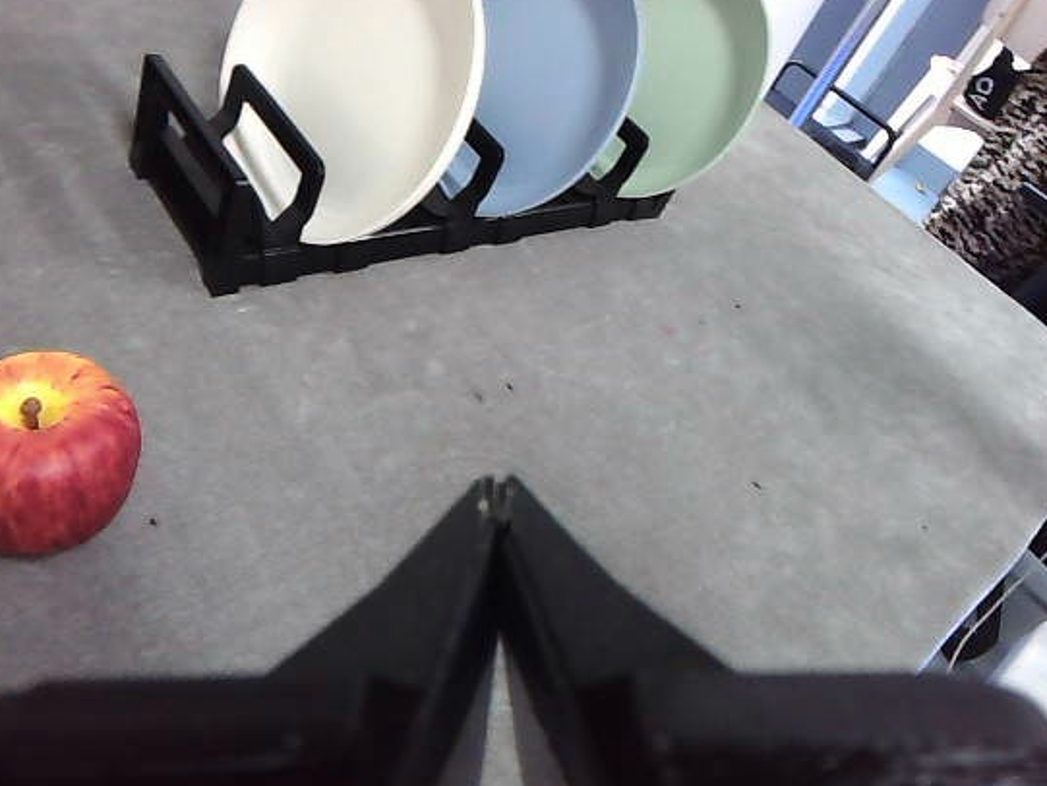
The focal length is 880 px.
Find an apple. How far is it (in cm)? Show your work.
Location: (37, 448)
Edges: (36, 351), (36, 554)
Size in pixels = 554 - 351 = 203 px
Physical size ≈ 7.7 cm
Depth = focal length * physical size / size in pixels = 880 * 7.7 / 203 = 33.4 cm
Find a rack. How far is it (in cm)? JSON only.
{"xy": [242, 248], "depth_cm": 48.0}
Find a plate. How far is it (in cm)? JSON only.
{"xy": [358, 28], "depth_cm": 53.7}
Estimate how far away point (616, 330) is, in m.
0.605
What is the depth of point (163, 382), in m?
0.434
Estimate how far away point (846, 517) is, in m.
0.548
